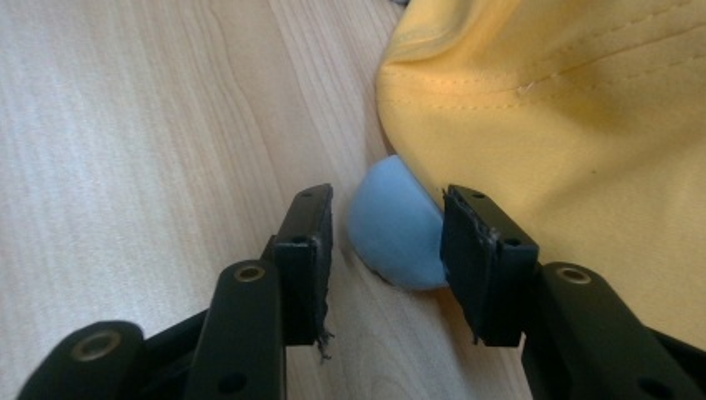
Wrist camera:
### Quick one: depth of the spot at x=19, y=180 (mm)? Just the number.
104

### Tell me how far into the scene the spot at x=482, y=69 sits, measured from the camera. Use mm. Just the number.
146

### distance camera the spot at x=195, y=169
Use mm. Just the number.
119

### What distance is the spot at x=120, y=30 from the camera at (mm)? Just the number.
123

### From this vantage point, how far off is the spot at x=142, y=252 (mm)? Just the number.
108

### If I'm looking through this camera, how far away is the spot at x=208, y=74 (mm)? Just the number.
129

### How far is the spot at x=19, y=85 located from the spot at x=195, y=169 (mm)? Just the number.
57

